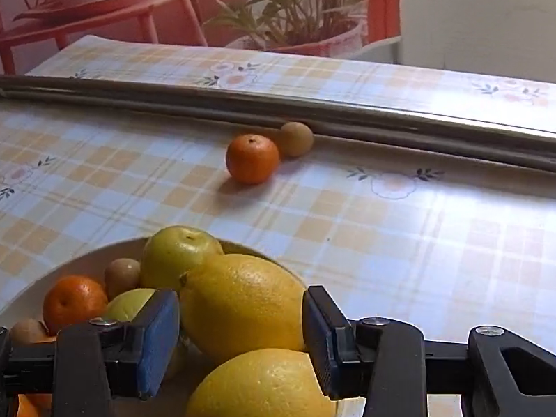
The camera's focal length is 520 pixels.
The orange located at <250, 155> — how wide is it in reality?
3.8 centimeters

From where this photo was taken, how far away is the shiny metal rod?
32.6 centimeters

